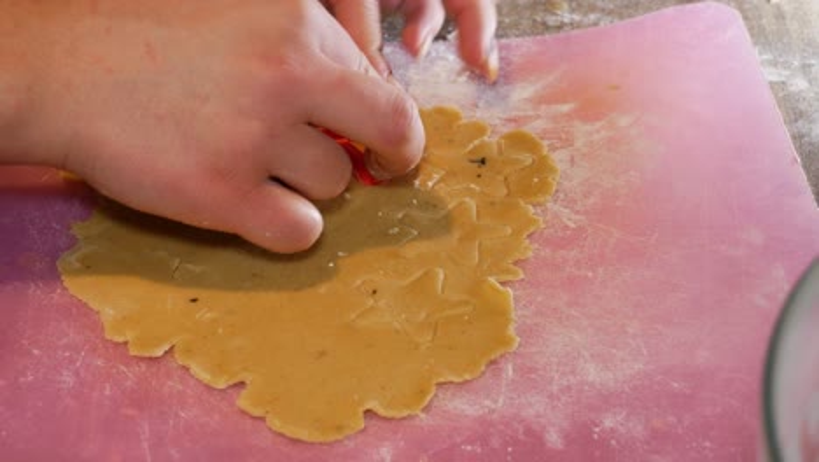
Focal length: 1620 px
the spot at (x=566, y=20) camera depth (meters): 1.066
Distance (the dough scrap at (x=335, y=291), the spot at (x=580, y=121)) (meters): 0.201
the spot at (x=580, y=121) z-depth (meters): 0.938
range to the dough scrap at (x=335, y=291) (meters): 0.825
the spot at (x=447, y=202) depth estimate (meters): 0.876
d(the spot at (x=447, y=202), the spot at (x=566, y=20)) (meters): 0.242
